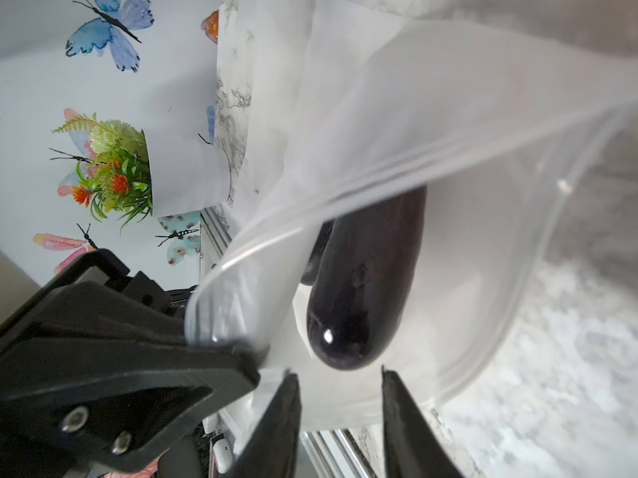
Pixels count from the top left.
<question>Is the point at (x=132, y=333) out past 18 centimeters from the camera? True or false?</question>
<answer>False.</answer>
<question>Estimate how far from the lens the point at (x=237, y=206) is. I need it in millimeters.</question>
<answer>450</answer>
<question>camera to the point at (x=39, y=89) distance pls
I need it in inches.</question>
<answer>16.7</answer>
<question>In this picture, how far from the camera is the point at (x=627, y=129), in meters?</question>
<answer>0.097</answer>
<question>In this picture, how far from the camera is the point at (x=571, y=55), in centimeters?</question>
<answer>10.8</answer>
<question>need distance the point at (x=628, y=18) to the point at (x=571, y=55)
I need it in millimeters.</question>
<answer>17</answer>
